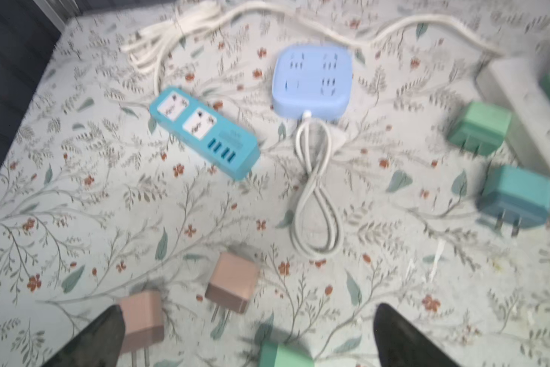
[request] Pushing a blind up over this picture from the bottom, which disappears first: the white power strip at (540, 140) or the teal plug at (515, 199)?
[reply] The teal plug
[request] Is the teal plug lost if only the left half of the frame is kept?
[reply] Yes
